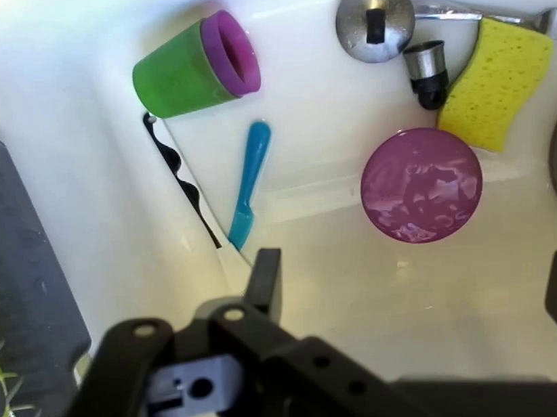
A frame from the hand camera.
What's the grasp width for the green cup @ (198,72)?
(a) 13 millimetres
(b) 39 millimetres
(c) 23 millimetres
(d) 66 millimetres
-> d
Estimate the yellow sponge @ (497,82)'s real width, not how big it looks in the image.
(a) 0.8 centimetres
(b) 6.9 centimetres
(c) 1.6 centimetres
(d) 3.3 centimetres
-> b
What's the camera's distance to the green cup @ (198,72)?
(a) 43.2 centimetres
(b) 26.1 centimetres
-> a
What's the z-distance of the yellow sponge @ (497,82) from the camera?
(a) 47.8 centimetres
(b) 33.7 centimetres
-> a
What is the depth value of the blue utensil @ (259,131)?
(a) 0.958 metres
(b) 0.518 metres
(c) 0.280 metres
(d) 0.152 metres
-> b
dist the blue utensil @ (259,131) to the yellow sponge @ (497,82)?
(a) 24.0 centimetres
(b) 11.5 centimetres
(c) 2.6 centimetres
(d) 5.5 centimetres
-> a
